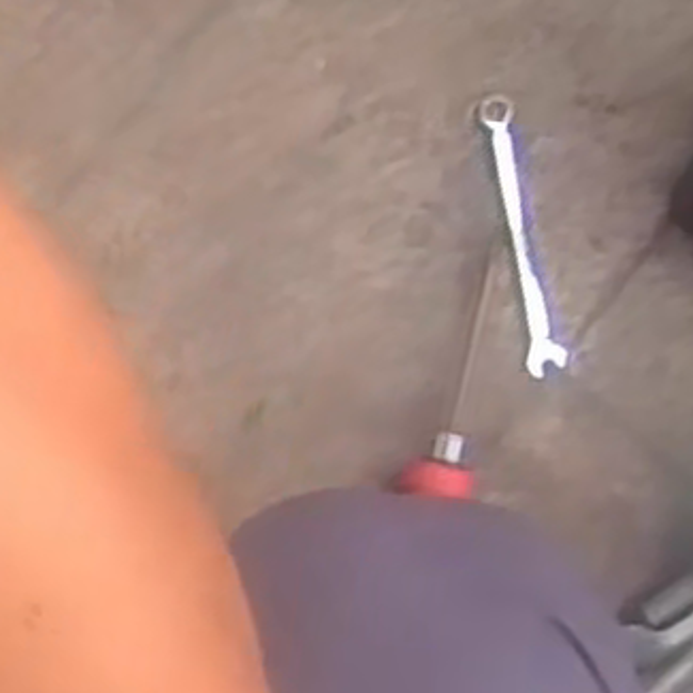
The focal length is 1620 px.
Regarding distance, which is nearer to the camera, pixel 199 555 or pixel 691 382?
pixel 199 555

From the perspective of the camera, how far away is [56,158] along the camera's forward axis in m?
0.641

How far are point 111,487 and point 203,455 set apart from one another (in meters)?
0.401

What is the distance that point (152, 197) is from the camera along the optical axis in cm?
64.3

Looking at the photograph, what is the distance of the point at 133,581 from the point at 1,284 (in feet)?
0.163

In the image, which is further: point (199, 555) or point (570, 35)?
point (570, 35)

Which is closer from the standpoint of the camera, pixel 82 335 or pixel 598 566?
pixel 82 335

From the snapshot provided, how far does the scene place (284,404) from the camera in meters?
0.648

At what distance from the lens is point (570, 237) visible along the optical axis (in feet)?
2.142

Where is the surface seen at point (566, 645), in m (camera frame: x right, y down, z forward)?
(0.052, 0.071, 0.390)

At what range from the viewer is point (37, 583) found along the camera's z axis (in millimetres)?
238

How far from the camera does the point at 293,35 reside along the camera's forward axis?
2.105 ft

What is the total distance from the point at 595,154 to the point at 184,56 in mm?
170

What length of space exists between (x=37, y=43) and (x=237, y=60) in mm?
80

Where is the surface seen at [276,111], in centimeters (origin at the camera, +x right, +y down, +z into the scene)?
(-2.8, -9.3, 64.2)

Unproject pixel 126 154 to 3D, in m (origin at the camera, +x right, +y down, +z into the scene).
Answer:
(-0.088, -0.077, 0.643)

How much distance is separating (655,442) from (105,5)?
27.9 centimetres

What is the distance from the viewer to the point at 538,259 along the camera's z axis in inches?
25.71

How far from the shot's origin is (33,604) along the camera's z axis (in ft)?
0.778

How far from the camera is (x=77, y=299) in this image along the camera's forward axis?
25.8 centimetres

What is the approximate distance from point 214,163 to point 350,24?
77 mm
